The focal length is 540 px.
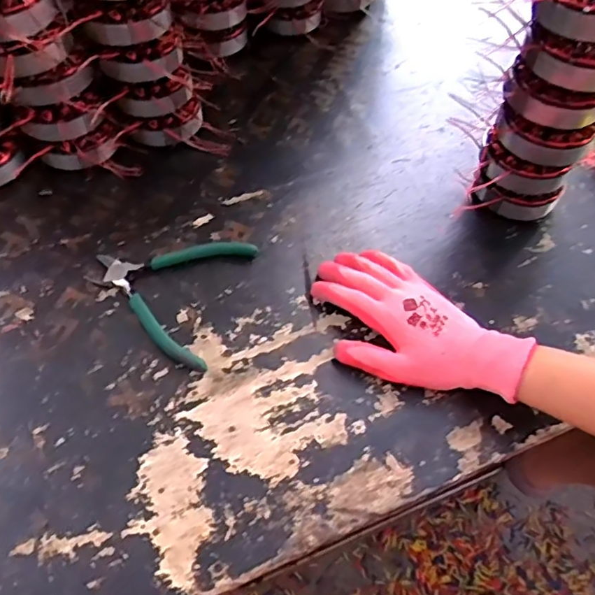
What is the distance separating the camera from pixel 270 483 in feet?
1.38

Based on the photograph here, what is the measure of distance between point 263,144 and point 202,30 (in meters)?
0.17

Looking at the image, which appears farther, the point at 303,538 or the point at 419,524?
the point at 419,524

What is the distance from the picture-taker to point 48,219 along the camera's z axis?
1.759 ft

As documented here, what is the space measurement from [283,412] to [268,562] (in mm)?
107

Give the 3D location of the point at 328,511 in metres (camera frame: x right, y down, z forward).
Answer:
(0.024, 0.157, 0.408)

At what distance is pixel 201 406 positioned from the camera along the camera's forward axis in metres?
0.45

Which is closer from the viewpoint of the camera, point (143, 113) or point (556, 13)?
point (556, 13)

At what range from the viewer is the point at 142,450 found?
431 mm

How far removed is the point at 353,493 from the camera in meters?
0.41

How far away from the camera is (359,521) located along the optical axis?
40.4cm

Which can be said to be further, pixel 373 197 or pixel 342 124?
pixel 342 124

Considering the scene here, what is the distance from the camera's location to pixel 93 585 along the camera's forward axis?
0.38 metres

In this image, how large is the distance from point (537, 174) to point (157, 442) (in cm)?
40.7

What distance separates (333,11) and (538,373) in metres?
0.55

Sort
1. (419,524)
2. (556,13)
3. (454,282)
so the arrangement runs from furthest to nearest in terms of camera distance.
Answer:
1. (419,524)
2. (454,282)
3. (556,13)

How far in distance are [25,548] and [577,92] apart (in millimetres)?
543

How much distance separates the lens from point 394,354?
44.4 cm

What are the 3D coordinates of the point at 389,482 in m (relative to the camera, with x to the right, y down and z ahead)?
(0.071, 0.141, 0.421)

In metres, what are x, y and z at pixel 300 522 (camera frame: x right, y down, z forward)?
(0.002, 0.163, 0.404)

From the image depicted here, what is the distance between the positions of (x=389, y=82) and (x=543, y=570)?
2.651 feet

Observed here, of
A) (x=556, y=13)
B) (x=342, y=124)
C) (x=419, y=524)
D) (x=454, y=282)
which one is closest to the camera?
(x=556, y=13)

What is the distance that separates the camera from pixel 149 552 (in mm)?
396
